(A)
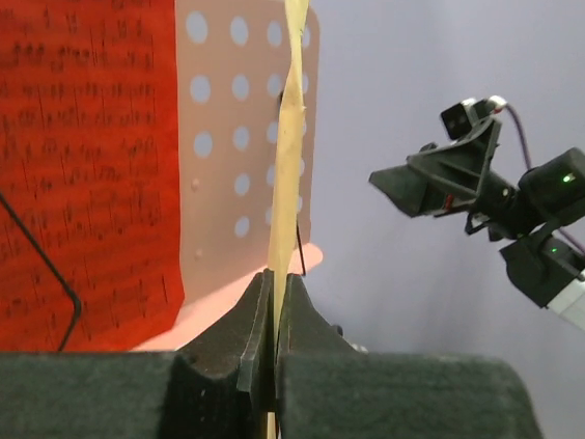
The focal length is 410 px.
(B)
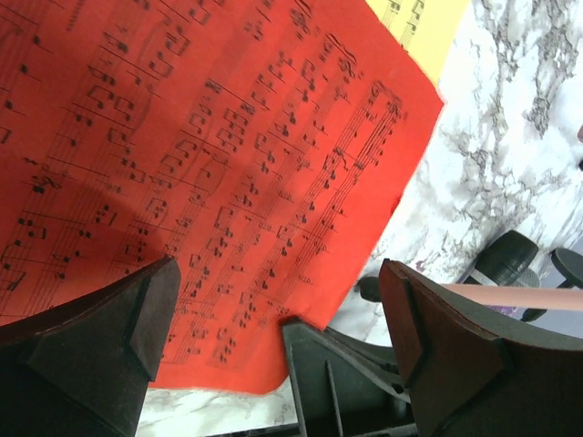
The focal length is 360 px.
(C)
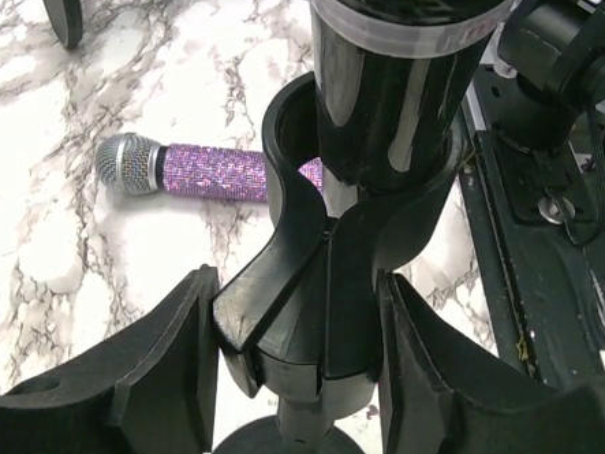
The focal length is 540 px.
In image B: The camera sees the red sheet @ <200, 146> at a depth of 0.14 m.
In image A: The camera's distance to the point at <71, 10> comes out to 0.22 m.
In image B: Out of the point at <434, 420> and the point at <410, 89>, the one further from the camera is the point at <410, 89>.
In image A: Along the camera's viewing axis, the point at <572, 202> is 0.41 m out.
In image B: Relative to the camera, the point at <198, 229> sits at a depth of 0.16 m.
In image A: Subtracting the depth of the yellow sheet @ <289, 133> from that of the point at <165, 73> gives 0.15 m.
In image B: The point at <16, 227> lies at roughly 0.12 m from the camera.
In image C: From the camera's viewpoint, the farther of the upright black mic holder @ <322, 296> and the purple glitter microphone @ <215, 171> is the purple glitter microphone.
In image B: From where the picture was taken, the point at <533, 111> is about 0.30 m away.
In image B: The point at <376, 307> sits 0.33 m from the camera.
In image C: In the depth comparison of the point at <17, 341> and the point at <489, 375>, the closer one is the point at <489, 375>.
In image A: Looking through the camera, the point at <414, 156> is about 0.41 m away.
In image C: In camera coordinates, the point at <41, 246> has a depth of 0.42 m.
